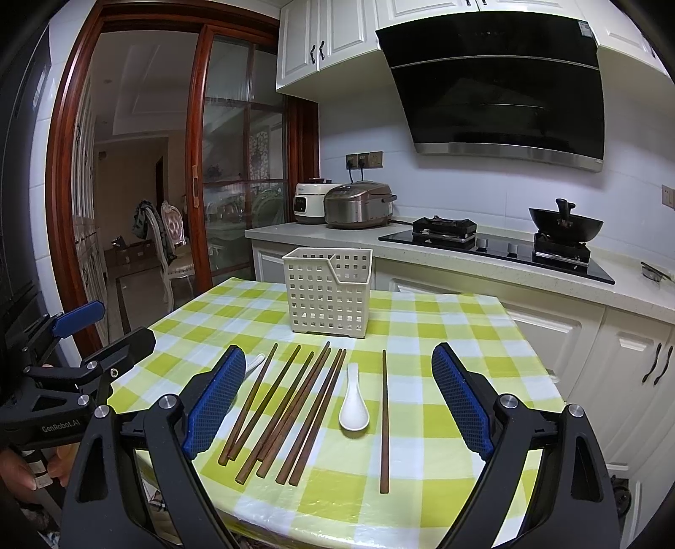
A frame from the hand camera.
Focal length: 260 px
Question: How far away does pixel (x=413, y=286) sit from the point where this was shot? Report lengths in millimeters. Leave out the unit.
Answer: 782

Question: Find which of pixel (x=244, y=240) and pixel (x=388, y=322) lies farther from the camera.
Answer: pixel (x=244, y=240)

Question: Which would the camera see as farther away: pixel (x=189, y=401) or pixel (x=531, y=327)?
Answer: pixel (x=531, y=327)

Question: the depth at pixel (x=180, y=294)? Report lengths in millimeters. Leave out the unit.
Answer: 2360

Question: How far off is pixel (x=191, y=455) from whoever took this picture? Report lengths in millimeters. Leave out the unit.
Answer: 59

